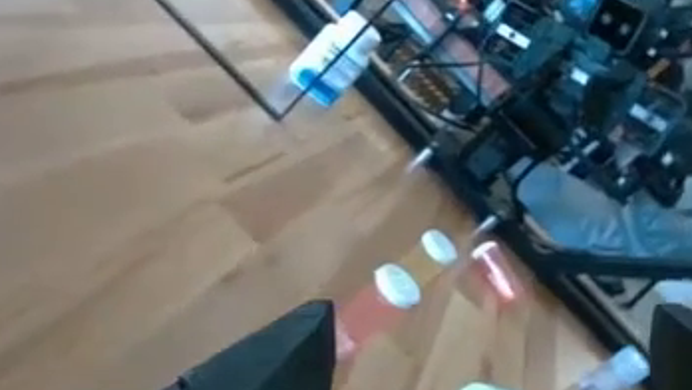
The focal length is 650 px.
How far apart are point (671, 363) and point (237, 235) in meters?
0.318

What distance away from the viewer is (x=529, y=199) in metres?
0.752

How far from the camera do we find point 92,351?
0.878 feet

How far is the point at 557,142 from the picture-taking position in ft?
2.252

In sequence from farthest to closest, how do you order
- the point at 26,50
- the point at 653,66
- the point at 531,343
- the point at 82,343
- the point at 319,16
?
1. the point at 319,16
2. the point at 531,343
3. the point at 653,66
4. the point at 26,50
5. the point at 82,343

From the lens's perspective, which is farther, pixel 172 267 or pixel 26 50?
pixel 26 50

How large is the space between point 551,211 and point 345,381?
0.464m

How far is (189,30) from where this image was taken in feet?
1.780

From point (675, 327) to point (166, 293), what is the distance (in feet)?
0.864

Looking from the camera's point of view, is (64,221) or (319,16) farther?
(319,16)

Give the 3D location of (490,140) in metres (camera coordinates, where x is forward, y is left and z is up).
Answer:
(0.719, -0.164, 0.062)

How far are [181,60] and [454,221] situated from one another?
0.311m

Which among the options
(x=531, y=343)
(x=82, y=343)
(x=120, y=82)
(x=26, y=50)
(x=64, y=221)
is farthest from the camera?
(x=531, y=343)

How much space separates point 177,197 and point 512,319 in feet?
1.135

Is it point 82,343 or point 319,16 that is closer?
point 82,343

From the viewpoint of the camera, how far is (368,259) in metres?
0.477

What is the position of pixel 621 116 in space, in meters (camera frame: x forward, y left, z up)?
(0.538, -0.241, 0.069)

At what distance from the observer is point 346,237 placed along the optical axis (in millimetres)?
477

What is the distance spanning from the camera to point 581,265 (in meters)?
0.717

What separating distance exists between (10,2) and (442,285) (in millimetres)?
350

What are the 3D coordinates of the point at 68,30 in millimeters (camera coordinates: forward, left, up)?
(416, 162, 97)

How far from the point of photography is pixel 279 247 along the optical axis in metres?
0.409

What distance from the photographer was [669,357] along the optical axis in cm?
9.1
